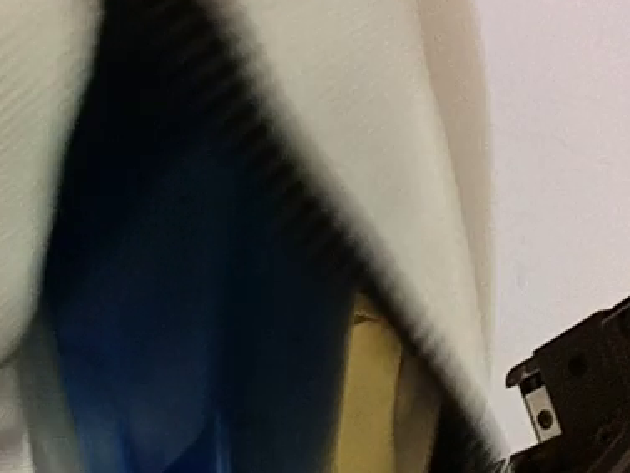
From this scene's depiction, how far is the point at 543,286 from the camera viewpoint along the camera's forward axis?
577 millimetres

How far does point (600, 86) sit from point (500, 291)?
0.236 meters

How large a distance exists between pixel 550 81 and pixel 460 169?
12.8 centimetres

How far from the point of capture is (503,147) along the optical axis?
54.4 centimetres

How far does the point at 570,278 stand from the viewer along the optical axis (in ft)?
1.856

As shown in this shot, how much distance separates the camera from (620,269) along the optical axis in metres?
0.548

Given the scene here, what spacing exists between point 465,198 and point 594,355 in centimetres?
43.8

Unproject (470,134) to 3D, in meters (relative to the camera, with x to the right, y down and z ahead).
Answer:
(0.156, -0.100, 0.549)

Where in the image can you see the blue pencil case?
[184, 350]

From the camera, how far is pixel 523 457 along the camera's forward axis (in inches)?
5.79

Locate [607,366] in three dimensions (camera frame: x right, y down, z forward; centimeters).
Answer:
(8.0, 3.4, 13.9)

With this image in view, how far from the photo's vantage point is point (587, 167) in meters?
0.528

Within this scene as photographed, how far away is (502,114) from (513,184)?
7.1cm

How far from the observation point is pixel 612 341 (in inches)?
5.45

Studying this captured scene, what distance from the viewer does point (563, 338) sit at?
15.8cm
